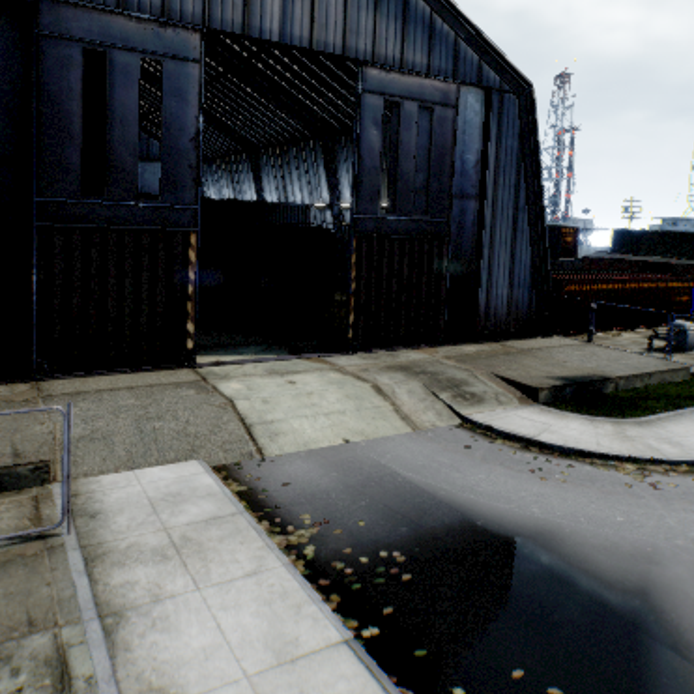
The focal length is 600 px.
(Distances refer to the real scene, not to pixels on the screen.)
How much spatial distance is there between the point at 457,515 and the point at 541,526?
155 centimetres

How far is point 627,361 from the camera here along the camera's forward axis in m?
23.2

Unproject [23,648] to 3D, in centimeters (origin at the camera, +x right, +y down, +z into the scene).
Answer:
(-392, 357, 774)

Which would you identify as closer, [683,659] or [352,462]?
[683,659]

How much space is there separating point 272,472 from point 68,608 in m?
5.51

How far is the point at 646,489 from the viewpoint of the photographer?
13.6 meters

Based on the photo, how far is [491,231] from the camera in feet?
81.9

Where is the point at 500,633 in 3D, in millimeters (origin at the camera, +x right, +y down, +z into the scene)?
(2093, 3830, 8785)

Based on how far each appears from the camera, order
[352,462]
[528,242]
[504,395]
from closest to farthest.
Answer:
[352,462], [504,395], [528,242]

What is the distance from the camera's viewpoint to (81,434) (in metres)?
13.6

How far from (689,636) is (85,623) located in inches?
321

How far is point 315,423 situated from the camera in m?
15.9

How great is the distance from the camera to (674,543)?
11405mm

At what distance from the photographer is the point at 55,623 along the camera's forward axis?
26.9ft

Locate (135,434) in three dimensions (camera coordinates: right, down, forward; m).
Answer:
(-4.80, 1.90, 13.92)

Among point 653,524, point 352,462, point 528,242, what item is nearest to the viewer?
point 653,524

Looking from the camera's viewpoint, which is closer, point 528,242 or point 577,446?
point 577,446

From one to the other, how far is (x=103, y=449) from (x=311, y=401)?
5.59 metres

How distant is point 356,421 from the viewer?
16361mm

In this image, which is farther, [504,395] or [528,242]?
[528,242]

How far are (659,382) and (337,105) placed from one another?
23.2 metres

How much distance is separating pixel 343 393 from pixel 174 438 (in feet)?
17.0

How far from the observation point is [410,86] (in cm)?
2131
